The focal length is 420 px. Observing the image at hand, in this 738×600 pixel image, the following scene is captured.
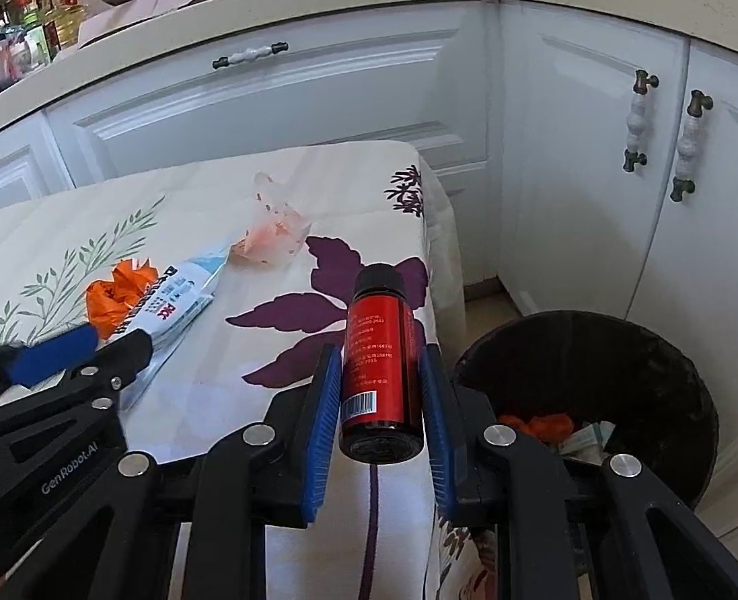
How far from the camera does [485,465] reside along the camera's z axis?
7.6 centimetres

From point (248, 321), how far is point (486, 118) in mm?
643

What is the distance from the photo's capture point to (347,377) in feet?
0.379

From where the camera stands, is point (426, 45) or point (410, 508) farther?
point (426, 45)

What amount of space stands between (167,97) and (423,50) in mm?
423

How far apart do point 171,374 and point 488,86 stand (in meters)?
0.684

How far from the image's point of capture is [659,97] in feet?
1.018

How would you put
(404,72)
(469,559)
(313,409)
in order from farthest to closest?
(404,72) → (469,559) → (313,409)

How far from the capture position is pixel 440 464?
0.259ft

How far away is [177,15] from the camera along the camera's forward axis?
45.1 centimetres

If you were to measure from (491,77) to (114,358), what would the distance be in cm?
71.2

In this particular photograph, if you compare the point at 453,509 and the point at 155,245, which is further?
the point at 155,245

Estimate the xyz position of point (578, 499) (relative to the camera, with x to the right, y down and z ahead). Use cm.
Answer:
(3.9, 3.9, 6.5)

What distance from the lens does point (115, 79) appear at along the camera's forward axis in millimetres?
498

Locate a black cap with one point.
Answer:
[379,279]

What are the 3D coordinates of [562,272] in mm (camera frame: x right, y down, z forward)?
(326, -41, 649)

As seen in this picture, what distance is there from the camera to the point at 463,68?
61.3 cm

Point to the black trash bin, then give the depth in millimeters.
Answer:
[589, 359], 422 millimeters

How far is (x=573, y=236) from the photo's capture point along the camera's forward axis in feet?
1.907
